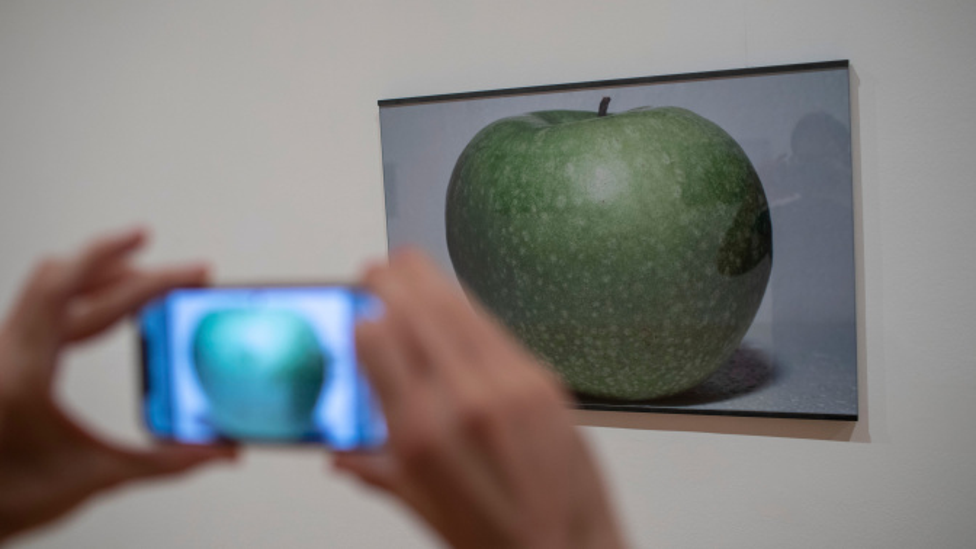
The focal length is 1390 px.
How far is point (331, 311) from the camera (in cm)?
65.1
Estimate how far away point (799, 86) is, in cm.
96.8
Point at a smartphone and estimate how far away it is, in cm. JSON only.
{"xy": [257, 366], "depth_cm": 64.8}
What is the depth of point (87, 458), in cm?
60.2
